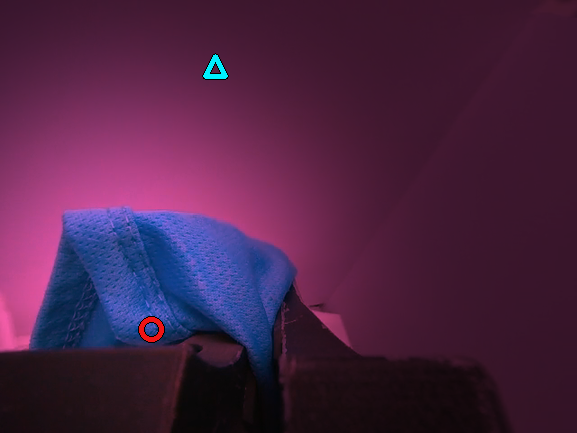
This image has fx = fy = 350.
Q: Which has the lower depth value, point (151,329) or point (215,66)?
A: point (151,329)
